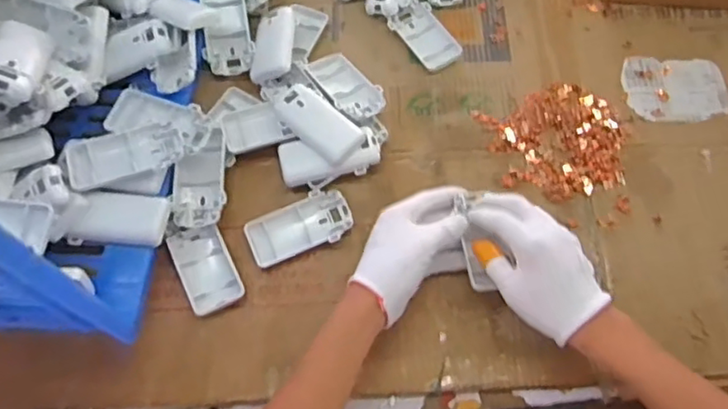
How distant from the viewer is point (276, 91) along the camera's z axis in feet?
2.093

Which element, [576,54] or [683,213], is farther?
[576,54]

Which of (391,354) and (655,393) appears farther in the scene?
(391,354)

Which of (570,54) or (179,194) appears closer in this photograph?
(179,194)

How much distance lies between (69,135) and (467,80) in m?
0.385

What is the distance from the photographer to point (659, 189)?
585 mm

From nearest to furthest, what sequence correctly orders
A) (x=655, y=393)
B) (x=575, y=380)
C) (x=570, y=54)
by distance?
(x=655, y=393)
(x=575, y=380)
(x=570, y=54)

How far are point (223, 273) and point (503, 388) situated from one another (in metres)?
0.267

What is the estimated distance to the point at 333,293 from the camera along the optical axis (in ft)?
1.892

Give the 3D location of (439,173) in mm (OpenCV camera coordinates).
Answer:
(76, -31, 614)

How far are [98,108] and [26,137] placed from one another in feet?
0.232

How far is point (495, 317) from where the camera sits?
0.555 m

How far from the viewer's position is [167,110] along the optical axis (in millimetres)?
601

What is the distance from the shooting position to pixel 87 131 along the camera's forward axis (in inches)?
23.92

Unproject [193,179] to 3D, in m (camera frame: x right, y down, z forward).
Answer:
(-0.155, -0.024, 0.596)

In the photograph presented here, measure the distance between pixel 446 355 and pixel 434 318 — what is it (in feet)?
0.112

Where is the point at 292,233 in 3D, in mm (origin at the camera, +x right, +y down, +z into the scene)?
(-65, 27, 588)

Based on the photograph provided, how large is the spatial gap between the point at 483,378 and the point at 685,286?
21.2 centimetres

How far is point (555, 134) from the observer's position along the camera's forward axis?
61.1 centimetres

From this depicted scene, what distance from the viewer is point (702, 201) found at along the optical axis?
0.578 m

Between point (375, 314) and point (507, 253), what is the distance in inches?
4.83

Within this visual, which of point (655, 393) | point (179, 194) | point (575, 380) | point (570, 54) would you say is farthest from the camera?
point (570, 54)

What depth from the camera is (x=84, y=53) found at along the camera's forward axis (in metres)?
0.596
